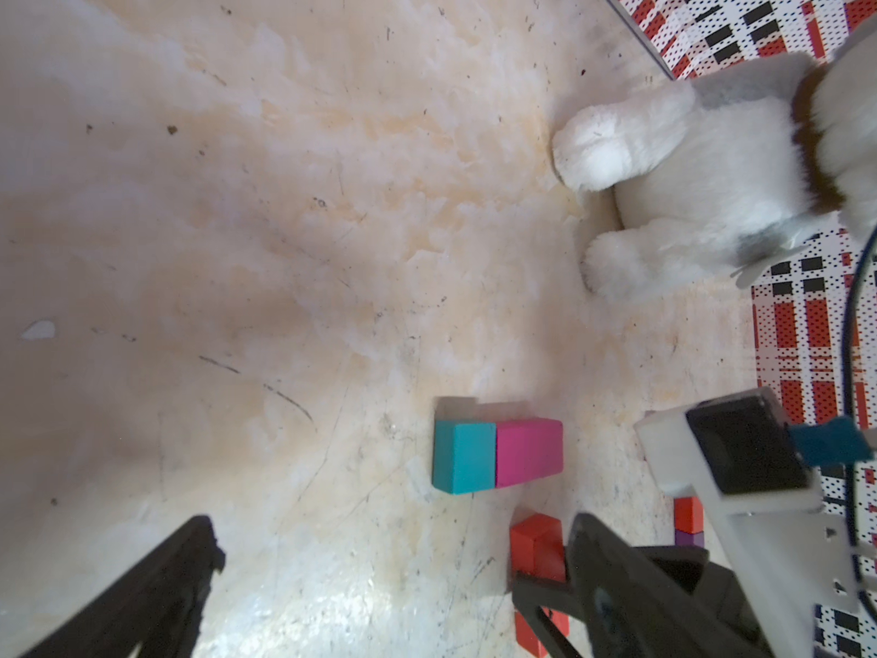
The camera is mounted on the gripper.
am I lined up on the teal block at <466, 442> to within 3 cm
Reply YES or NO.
NO.
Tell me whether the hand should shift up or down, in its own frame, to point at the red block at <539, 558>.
down
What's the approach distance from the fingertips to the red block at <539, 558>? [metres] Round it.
0.06
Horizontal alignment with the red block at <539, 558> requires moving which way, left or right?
right
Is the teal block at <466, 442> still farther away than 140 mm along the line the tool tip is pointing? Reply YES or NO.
NO.
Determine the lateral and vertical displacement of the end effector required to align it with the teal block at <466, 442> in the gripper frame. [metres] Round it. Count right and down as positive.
[0.04, 0.04]
